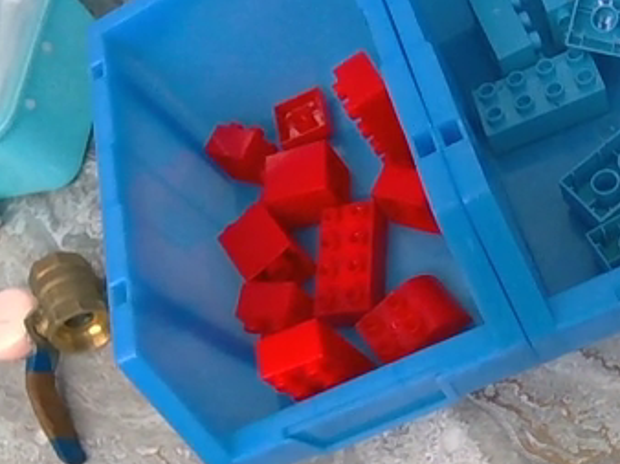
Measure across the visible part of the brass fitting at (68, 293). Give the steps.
Actual span ≈ 6.1 cm
Edges: (68, 254), (68, 351)
Span in the image = 351 − 254 = 97 px
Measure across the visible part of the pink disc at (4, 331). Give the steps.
Actual span ≈ 4.6 cm
Edges: (2, 360), (8, 291)
Span in the image = √((8 − 2)² + (360 − 291)²) = 69 px
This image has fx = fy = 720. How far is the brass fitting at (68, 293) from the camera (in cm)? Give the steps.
Distance = focal length × actual span ÷ span in the image = 720 × 6.1 ÷ 97 = 45.3 cm
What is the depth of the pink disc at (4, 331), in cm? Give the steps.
Distance = focal length × actual span ÷ span in the image = 720 × 4.6 ÷ 69 = 48.0 cm
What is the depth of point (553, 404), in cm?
33.4
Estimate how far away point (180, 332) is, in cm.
32.1
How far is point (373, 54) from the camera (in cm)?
41.9
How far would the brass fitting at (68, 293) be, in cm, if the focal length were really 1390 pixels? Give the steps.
Distance = focal length × actual span ÷ span in the image = 1390 × 6.1 ÷ 97 = 87.4 cm
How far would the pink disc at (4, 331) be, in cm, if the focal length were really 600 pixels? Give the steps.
Distance = focal length × actual span ÷ span in the image = 600 × 4.6 ÷ 69 = 40.0 cm
